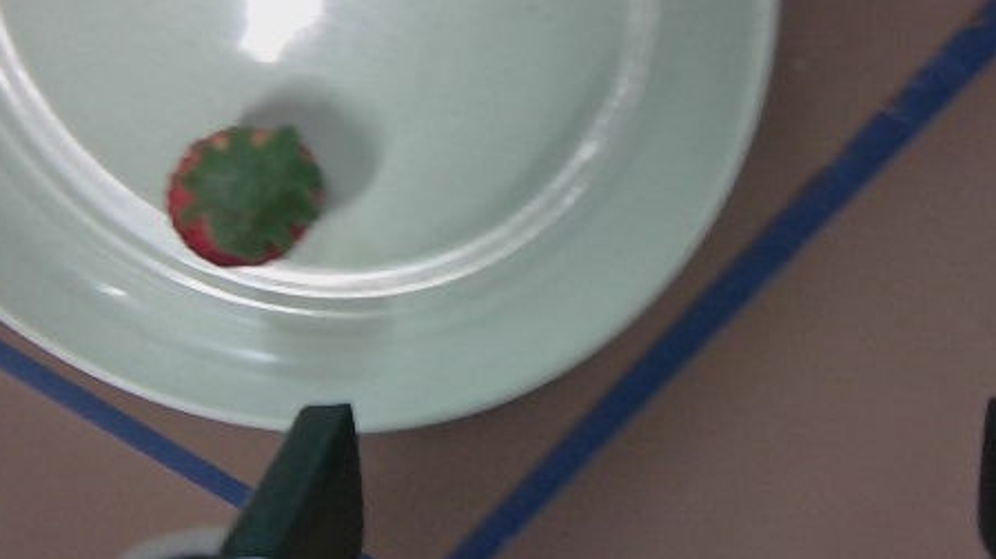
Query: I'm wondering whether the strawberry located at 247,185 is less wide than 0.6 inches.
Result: No
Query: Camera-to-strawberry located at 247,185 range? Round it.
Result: 8 inches, roughly.
